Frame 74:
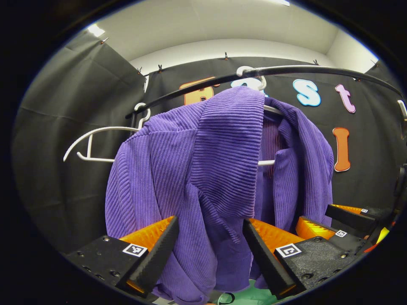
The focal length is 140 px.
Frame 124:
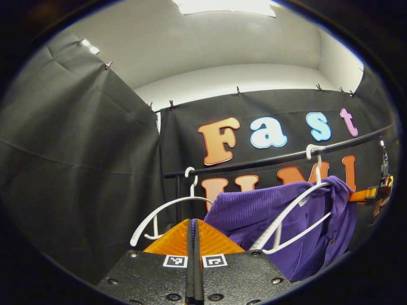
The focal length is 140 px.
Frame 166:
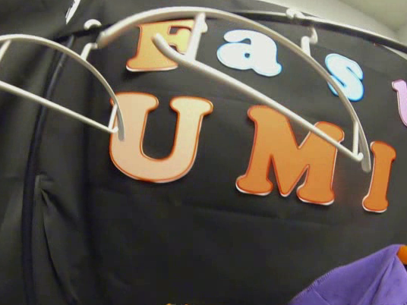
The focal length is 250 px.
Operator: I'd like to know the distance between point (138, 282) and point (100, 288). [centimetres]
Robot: Measured point to point, point (138, 282) and point (100, 288) are 17.5 centimetres apart.
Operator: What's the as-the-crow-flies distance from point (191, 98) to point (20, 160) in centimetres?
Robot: Measured point to point, point (191, 98) and point (20, 160) are 60.0 centimetres apart.
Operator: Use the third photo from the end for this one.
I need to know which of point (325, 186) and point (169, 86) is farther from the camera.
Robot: Looking at point (325, 186) and point (169, 86), the one further back is point (169, 86).
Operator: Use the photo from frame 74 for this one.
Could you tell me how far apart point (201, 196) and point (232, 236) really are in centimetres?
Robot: The Euclidean distance from point (201, 196) to point (232, 236) measures 6.9 centimetres.
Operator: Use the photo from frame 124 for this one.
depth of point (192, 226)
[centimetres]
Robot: The camera depth at point (192, 226) is 11.2 centimetres.
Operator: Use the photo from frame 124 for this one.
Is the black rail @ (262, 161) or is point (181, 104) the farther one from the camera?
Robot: Depth comparison of the black rail @ (262, 161) and point (181, 104): the farther is point (181, 104).
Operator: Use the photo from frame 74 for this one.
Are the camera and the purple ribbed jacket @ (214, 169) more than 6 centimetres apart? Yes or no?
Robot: yes
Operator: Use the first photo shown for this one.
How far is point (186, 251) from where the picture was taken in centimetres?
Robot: In camera coordinates, point (186, 251) has a depth of 11.5 centimetres.
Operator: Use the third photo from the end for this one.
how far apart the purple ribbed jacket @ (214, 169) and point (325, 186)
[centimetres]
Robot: Taking depth into account, the purple ribbed jacket @ (214, 169) and point (325, 186) are 17.2 centimetres apart.
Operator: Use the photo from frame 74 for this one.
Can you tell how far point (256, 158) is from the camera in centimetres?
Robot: Looking through the camera, point (256, 158) is about 11.4 centimetres away.
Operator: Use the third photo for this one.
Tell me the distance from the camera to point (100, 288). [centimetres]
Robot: By my estimate, point (100, 288) is 69.4 centimetres from the camera.
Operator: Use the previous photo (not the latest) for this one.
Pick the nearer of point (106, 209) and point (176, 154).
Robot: Of point (106, 209) and point (176, 154), the one in front from the camera's view is point (106, 209).
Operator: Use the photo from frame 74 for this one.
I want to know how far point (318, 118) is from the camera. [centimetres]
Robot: The camera sees point (318, 118) at a depth of 55.6 centimetres.
